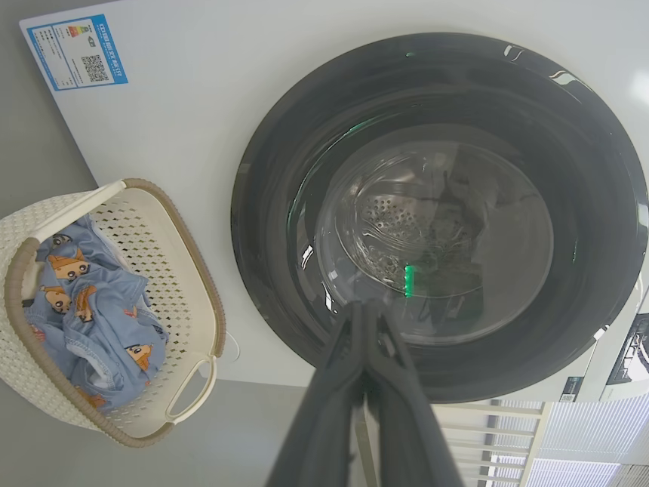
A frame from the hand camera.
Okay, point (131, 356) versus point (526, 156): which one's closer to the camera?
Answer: Point (526, 156)
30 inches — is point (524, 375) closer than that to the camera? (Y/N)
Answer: Y
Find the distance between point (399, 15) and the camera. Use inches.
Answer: 12.7 inches
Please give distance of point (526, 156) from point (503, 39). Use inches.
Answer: 4.6 inches
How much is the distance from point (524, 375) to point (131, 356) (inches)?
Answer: 19.4 inches
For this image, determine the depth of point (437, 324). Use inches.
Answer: 20.6 inches
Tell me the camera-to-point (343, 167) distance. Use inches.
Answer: 16.5 inches
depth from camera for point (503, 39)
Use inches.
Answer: 12.3 inches
